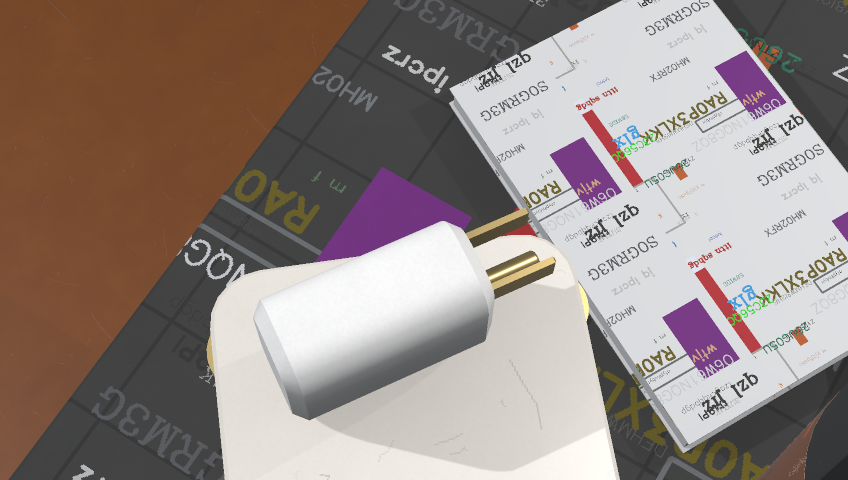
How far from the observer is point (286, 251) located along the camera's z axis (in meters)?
0.646

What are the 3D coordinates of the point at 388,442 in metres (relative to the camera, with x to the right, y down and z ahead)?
(-0.008, 0.044, 0.305)

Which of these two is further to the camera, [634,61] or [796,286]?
[634,61]

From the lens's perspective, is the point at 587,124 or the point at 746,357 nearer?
the point at 746,357

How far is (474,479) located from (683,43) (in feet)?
1.364

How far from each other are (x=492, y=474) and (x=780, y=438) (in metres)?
0.342

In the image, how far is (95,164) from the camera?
1569 mm

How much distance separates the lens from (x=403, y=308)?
0.285m

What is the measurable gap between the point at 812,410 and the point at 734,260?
0.074 metres

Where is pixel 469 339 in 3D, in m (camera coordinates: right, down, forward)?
(0.010, 0.021, 0.301)

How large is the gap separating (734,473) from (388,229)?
0.190 m

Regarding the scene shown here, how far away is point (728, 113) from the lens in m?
0.658

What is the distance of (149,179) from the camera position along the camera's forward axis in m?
1.561

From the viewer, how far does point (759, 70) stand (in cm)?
66.7

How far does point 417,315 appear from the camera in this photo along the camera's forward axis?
0.285 metres

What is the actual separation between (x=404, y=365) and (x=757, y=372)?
1.137ft

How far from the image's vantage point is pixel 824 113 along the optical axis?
67.5cm

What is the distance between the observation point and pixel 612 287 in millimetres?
623

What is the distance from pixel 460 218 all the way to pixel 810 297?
0.162 m

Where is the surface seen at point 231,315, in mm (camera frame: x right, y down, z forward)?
(-44, 17, 316)
